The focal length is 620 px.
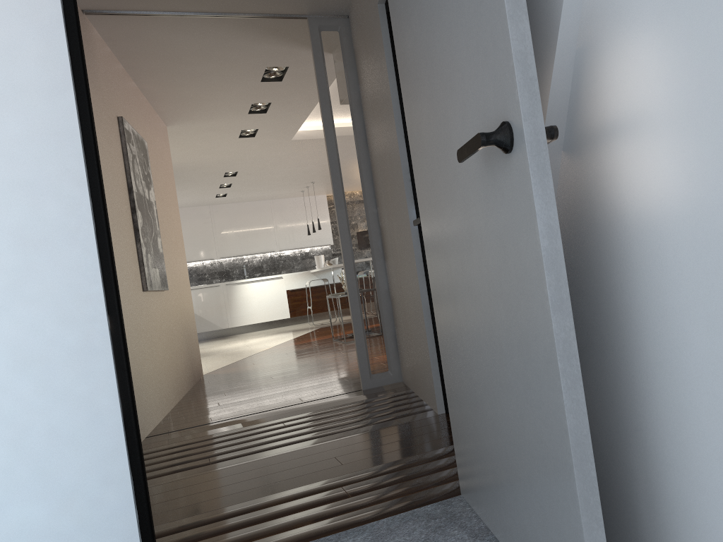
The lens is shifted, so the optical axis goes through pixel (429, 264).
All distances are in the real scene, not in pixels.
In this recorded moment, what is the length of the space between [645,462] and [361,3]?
3.17 metres

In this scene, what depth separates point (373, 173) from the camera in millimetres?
4112

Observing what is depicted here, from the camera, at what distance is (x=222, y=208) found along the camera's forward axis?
11.9 m

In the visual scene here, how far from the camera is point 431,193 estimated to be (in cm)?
180

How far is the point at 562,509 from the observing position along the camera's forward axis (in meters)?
1.17

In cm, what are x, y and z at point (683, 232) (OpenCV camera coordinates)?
(40, -5, 98)

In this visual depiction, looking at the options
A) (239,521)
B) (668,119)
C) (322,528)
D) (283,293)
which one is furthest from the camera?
(283,293)

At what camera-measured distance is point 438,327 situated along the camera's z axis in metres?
1.97

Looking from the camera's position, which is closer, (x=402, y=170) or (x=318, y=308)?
(x=402, y=170)

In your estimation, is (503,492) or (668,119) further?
(503,492)

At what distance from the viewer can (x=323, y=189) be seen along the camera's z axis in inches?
469

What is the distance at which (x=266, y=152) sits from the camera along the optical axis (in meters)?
7.97

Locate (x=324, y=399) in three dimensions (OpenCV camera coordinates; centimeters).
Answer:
(-68, 86, 399)

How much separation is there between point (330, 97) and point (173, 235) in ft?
7.80

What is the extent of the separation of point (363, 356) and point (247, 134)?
3887mm

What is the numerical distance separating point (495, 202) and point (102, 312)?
1056mm

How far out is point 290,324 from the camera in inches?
471

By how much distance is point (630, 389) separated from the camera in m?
1.21

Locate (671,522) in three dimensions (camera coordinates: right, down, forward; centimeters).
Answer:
(44, 47, 113)

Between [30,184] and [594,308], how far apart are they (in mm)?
1396

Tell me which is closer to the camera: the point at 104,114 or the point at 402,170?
the point at 402,170

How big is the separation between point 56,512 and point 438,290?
115 cm

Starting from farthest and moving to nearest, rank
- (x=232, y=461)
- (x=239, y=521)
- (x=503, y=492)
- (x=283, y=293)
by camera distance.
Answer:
1. (x=283, y=293)
2. (x=232, y=461)
3. (x=239, y=521)
4. (x=503, y=492)
